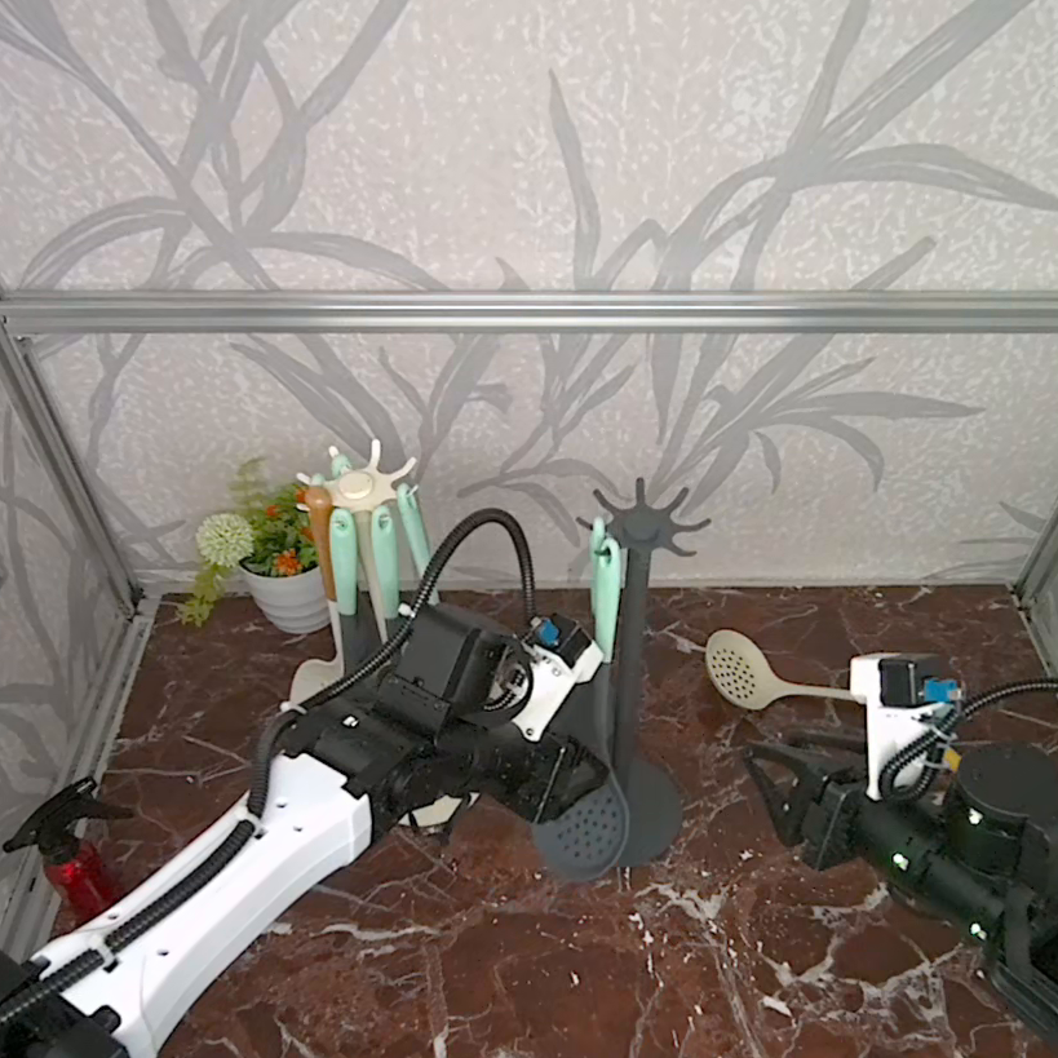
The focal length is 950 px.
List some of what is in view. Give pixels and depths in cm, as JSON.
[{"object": "cream skimmer wooden handle", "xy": [321, 499], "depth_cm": 72.7}, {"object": "cream utensil rack", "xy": [366, 488], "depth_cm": 74.3}, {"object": "white pot with flowers", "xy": [280, 583], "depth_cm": 109.7}]
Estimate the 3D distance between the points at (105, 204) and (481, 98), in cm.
36.5
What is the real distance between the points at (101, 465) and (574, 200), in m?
0.623
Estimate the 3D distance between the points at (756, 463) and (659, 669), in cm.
27.3
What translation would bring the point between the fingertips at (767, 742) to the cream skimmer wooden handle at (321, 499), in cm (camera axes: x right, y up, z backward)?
-33.6, 18.4, -2.4
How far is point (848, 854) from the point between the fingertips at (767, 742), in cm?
10.3
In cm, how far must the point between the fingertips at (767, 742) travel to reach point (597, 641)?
14.8
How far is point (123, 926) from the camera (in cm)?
46.0
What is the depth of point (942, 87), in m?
0.828
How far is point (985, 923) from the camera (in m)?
0.552
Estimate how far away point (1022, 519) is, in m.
1.191
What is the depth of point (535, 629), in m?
0.689
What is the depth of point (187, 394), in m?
1.049
